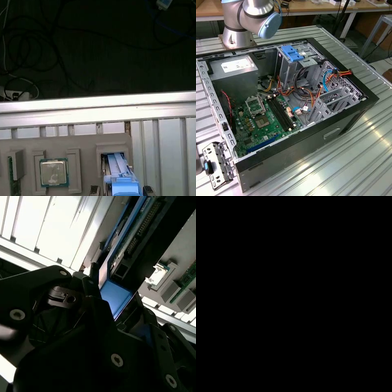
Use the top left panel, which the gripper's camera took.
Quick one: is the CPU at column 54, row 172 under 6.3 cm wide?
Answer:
yes
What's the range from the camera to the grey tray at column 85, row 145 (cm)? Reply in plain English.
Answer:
The camera sees the grey tray at column 85, row 145 at a depth of 26.9 cm.
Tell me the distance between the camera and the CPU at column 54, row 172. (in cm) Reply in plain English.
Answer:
The z-distance from the camera to the CPU at column 54, row 172 is 25.6 cm.
